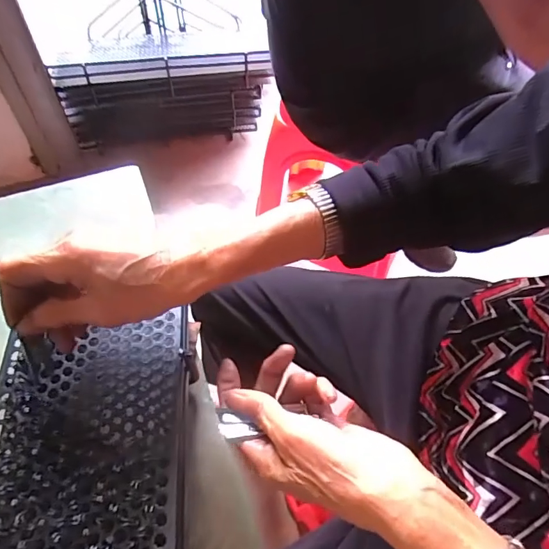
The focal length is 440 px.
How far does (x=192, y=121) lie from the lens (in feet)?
4.838

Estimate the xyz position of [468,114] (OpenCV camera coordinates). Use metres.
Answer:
(0.146, -0.121, 0.336)

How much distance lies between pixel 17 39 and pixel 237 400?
3.899 feet

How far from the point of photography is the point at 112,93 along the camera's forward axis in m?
1.289

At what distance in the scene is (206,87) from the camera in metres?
1.329

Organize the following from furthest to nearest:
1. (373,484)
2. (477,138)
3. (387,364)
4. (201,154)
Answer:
(201,154) > (387,364) > (477,138) > (373,484)

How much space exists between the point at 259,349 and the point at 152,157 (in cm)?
117.2

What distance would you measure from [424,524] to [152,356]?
0.755ft

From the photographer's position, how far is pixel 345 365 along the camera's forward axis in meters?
0.538

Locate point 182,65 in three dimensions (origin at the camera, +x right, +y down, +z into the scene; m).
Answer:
(-0.261, -0.591, 1.242)

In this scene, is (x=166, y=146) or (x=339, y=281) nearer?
(x=339, y=281)

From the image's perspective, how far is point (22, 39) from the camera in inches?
42.75

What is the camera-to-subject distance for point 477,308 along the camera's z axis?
455mm

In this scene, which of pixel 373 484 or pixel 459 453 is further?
pixel 459 453

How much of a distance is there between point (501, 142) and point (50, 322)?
322 millimetres

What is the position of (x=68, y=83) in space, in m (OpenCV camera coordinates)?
(-0.577, -0.533, 1.221)

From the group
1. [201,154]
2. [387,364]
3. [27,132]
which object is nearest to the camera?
[387,364]

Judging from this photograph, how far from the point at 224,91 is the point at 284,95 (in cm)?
65.8

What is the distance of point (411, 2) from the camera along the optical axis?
627 millimetres

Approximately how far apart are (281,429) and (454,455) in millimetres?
178

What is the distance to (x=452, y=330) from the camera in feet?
1.507

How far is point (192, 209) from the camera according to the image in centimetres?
135.8

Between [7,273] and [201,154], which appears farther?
[201,154]
